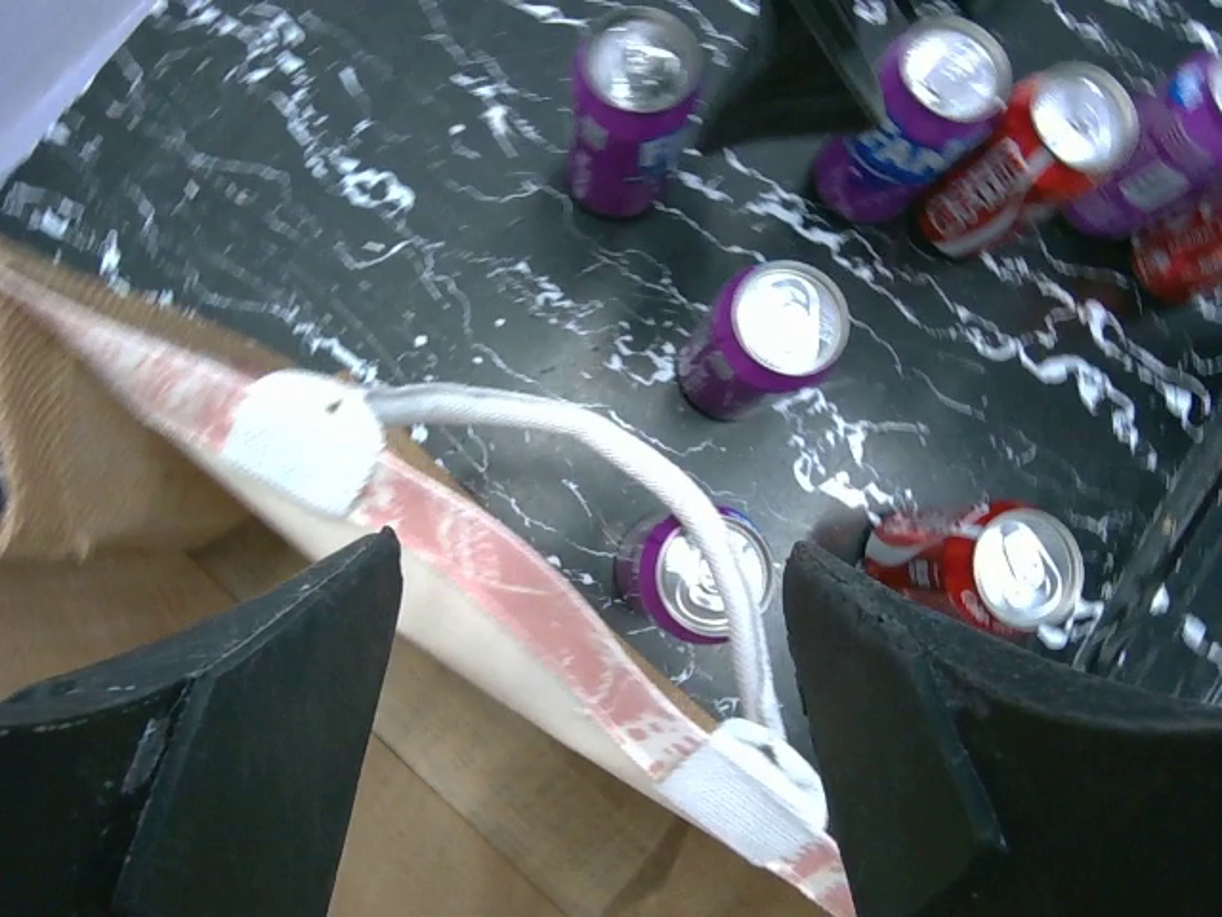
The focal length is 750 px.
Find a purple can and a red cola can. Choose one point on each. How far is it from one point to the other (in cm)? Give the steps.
Purple can: pixel (638, 65), depth ≈ 35.6 cm
Red cola can: pixel (999, 564), depth ≈ 34.5 cm
Difference across the image ≈ 29.0 cm
Depth difference = 35.6 - 34.5 = 1.1 cm
Distance = sqrt(difference across the image^2 + depth difference^2) = sqrt(29.0^2 + 1.1^2) = 29.0 cm
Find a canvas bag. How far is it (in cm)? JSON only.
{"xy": [575, 682], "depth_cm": 20.7}
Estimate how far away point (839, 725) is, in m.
0.12
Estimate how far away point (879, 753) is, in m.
0.10
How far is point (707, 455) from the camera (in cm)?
45.6
